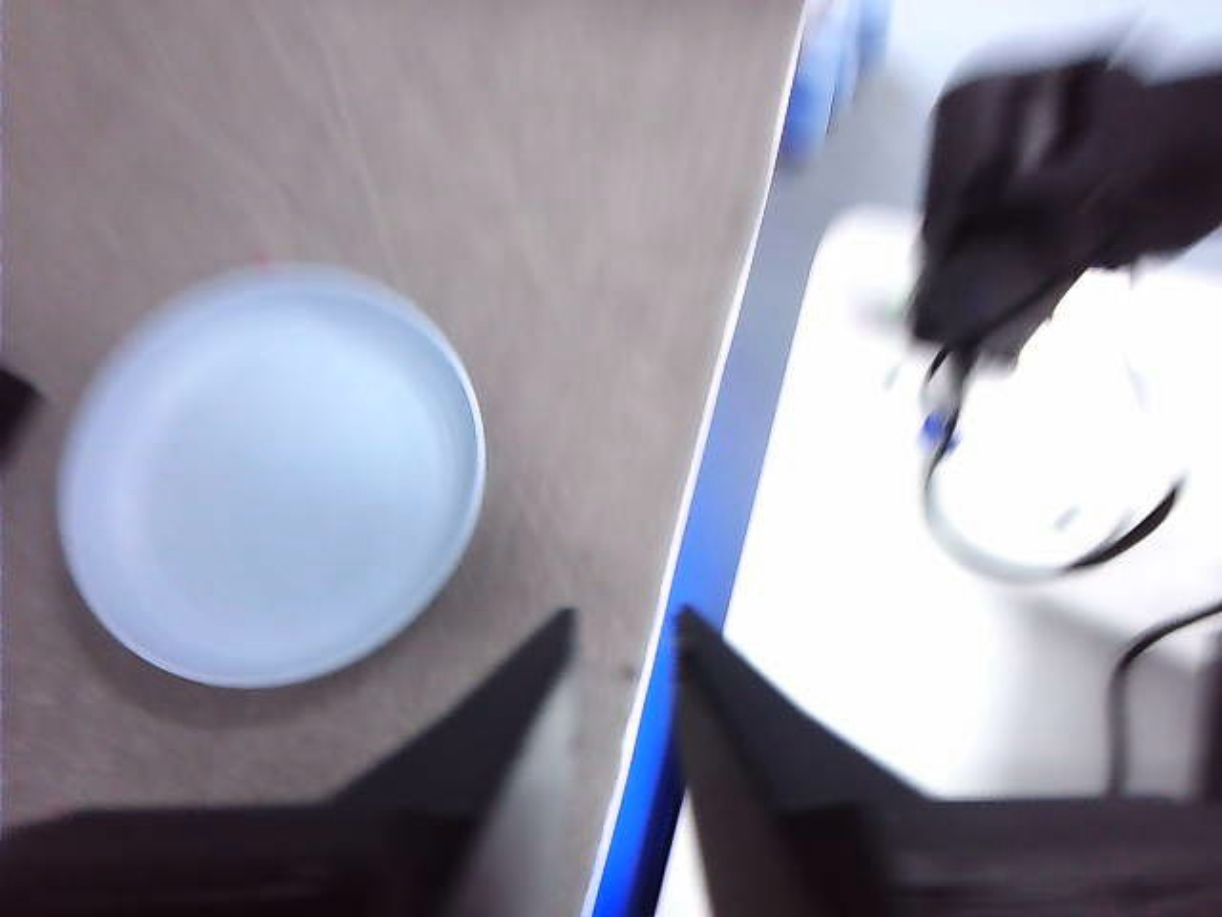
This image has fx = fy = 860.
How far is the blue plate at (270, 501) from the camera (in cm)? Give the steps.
Real size: about 20.2 cm
Opposite edges: (114, 637), (430, 321)
Size in pixels = sqrt((430 - 114)^2 + (637 - 321)^2) = 447 px
Distance from the camera = focal length * real size / size in pixels = 860 * 20.2 / 447 = 38.9 cm
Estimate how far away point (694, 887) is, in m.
0.381
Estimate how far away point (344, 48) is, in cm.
51.7
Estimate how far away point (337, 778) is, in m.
0.393
